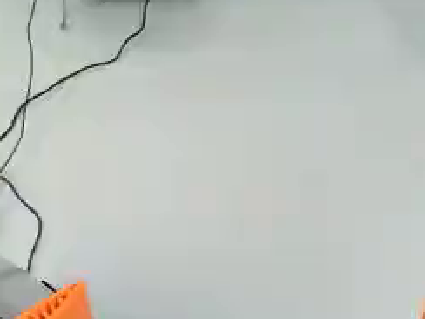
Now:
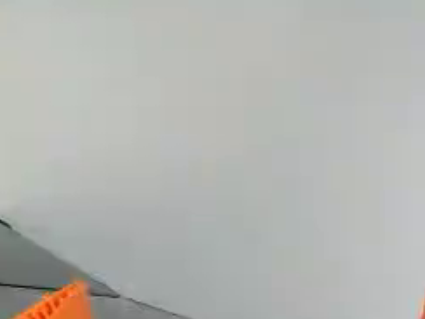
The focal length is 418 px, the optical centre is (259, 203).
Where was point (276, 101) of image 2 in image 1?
[329, 208]
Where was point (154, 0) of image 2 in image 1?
[225, 110]
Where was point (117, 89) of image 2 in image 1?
[184, 183]
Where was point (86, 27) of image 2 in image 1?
[163, 126]
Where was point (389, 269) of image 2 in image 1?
out of view
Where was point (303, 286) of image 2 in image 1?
out of view
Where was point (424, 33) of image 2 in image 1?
out of view
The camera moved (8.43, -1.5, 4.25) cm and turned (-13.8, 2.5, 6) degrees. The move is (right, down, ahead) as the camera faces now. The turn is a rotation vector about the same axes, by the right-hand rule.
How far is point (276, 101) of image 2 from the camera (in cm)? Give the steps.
Same point in image 1: (329, 208)
Lens distortion: small
Corrected for the turn = (329, 208) rotated by (13.8, -2.5, -6) degrees = (307, 99)
Parallax in x = 307 - 276 = 31 px
Pixels from centre = 307 - 259 = 48 px
Depth = (focal length * move right - pixels from centre * move ahead) / parallax = (418 * 8.43 - 48 * 4.25) / 31 = (3523.74 - 204) / 31 = 3319.74 / 31 = 107.1 cm
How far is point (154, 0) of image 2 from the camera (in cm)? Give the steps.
Same point in image 1: (225, 110)
Lens distortion: small
Corrected for the turn = (225, 110) rotated by (13.8, -2.5, -6) degrees = (187, 1)
Parallax in x = 187 - 154 = 33 px
Pixels from centre = 187 - 259 = -72 px
Depth = (focal length * move right - pixels from centre * move ahead) / parallax = (418 * 8.43 - (-72) * 4.25) / 33 = (3523.74 - (-306)) / 33 = 3829.74 / 33 = 116.1 cm
